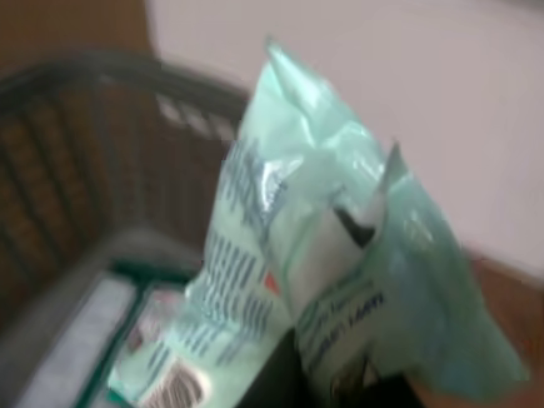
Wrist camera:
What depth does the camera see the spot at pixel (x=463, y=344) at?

7.1 cm.

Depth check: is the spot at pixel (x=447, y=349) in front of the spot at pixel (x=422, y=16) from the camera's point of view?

Yes.

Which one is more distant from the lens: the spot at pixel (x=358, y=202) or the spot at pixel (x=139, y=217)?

The spot at pixel (x=139, y=217).

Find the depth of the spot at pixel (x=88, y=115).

47.7 cm.

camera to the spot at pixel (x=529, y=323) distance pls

55.8 cm.

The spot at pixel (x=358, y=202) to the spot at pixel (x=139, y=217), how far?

54.8 cm.

